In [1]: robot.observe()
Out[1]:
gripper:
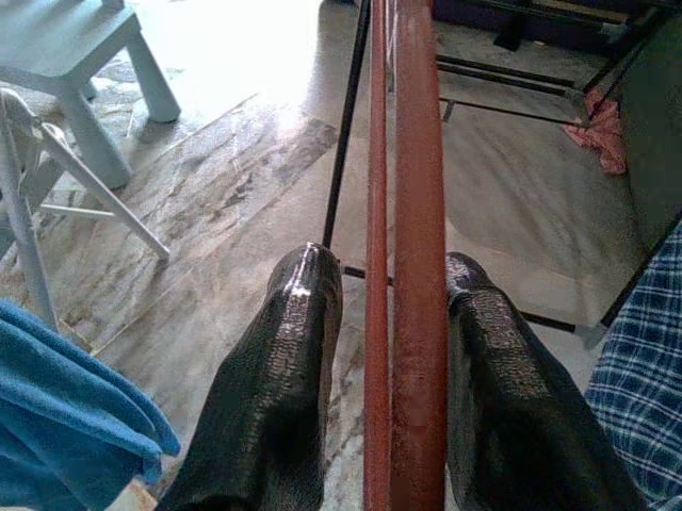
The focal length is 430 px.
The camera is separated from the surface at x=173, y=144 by 1037 mm.
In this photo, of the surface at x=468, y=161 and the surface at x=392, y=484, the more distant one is the surface at x=468, y=161.
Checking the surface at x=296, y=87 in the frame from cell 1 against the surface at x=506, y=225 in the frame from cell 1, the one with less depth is the surface at x=506, y=225 in the frame from cell 1.
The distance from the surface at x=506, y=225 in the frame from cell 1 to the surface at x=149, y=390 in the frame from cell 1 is 783 mm.
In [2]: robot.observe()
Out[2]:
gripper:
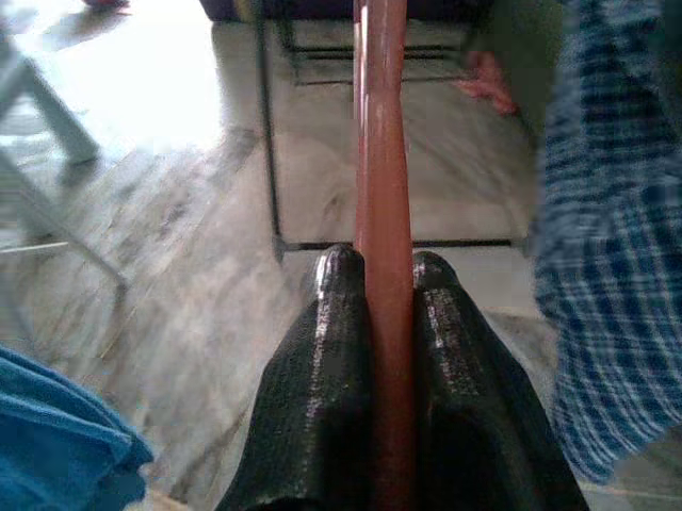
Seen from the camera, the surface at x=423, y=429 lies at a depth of 61 mm.
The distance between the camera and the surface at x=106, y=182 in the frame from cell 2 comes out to 1028 mm.
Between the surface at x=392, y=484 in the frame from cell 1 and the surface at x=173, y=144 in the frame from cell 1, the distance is 1098 mm.
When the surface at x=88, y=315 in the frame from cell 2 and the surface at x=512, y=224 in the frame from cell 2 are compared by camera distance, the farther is the surface at x=512, y=224 in the frame from cell 2.
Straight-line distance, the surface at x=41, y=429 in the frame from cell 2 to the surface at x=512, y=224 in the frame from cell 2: 905 mm.
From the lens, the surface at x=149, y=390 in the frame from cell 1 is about 736 mm away.
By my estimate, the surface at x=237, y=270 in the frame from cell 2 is 891 mm from the camera.
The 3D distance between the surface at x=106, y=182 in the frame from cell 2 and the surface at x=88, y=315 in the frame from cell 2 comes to 357 mm.
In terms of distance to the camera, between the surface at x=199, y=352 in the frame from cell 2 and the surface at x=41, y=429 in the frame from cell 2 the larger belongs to the surface at x=199, y=352 in the frame from cell 2.
